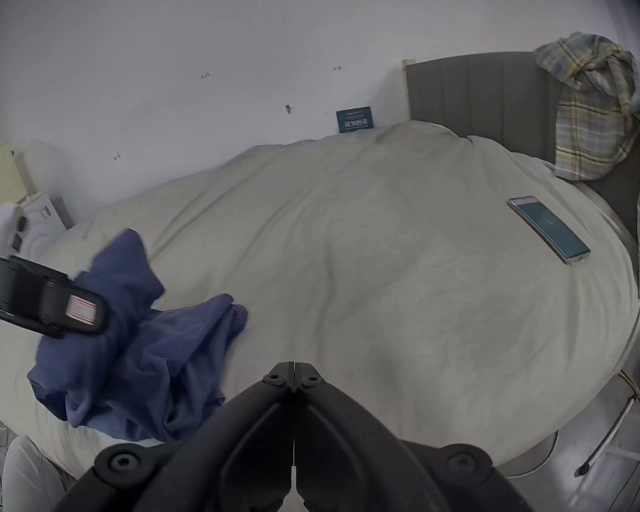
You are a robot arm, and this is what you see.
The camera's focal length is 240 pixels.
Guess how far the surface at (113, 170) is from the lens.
~99 cm
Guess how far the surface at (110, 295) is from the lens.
~15 cm
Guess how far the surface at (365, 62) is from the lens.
~92 cm
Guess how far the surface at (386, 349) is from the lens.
~20 cm
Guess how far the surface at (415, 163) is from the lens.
~52 cm
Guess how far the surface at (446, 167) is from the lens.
~48 cm
